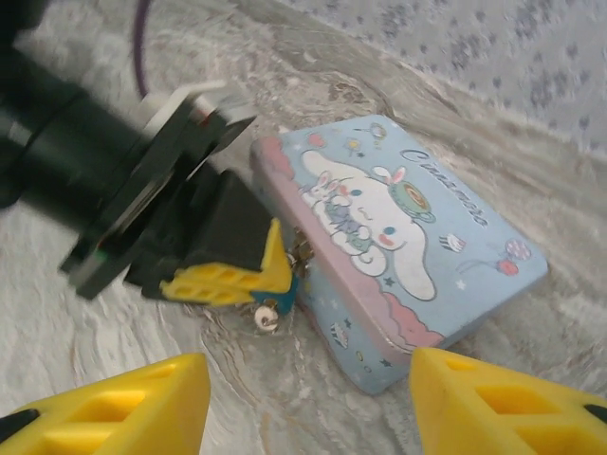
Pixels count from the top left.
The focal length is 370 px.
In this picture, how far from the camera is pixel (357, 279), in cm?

20.5 cm.

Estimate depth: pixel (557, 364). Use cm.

26.6 cm.

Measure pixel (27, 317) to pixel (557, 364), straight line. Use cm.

37.3 cm.

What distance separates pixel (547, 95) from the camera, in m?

0.461 m.

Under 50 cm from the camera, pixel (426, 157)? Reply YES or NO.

YES.

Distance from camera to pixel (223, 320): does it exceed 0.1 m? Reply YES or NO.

YES.

